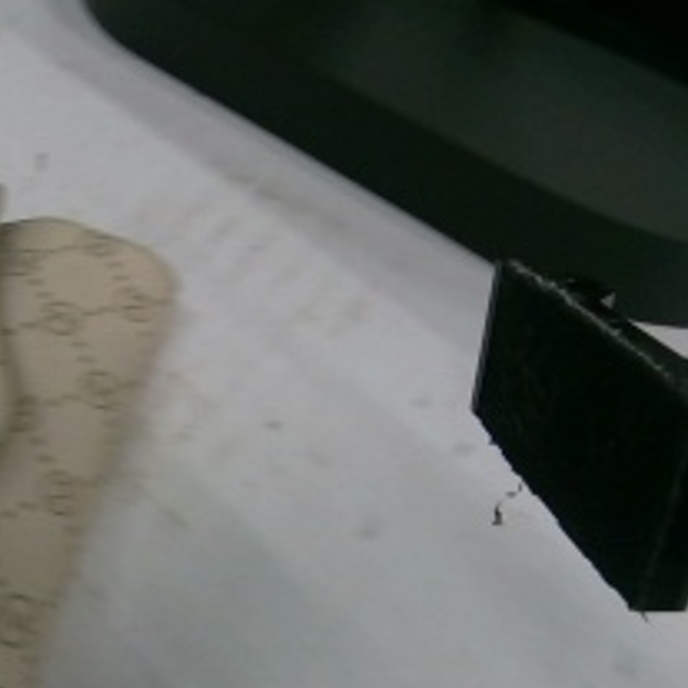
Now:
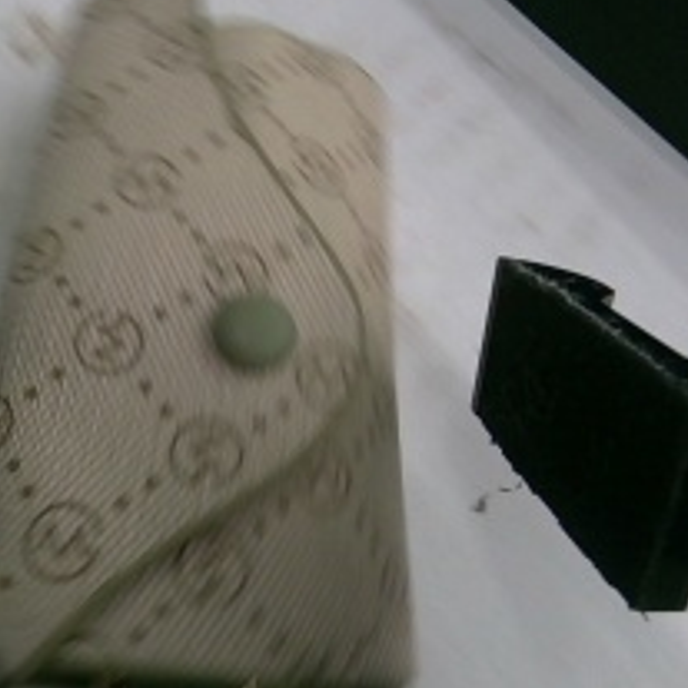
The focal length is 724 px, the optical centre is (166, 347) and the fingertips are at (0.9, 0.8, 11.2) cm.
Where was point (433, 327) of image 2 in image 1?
[224, 409]
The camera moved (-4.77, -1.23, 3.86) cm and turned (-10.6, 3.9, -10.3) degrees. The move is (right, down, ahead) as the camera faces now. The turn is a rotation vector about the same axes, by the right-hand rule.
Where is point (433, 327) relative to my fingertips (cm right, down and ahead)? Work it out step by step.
In image 1: (224, 409)
Lens distortion: small
With the camera's turn undone = (224, 409) rotated by (10.6, -3.9, 10.3) degrees = (175, 280)
Shift in x = 175 − 433 = -258 px
Pixels from centre = 175 − 166 = 9 px
Depth = (focal length × move right − pixels from centre × move ahead) ÷ shift = (724 × (-4.77) − 9 × 3.86) ÷ (-258) = (-3453.48 − 34.74) ÷ (-258) = -3488.22 ÷ (-258) = 13.5 cm
Right of the camera = (x − centre x) × depth ÷ focal length = (433 − 166) × 13.5 ÷ 724 = 5.0 cm
Down from the camera = (y − centre y) × depth ÷ focal length = (327 − 347) × 13.5 ÷ 724 = -0.4 cm
Offset = (right, down, depth) − fingertips = (5.0, -0.4, 13.5) − (0.9, 0.8, 11.2) = (4.1, -1.2, 2.3) cm
Would the fingertips close on that exact spot? no
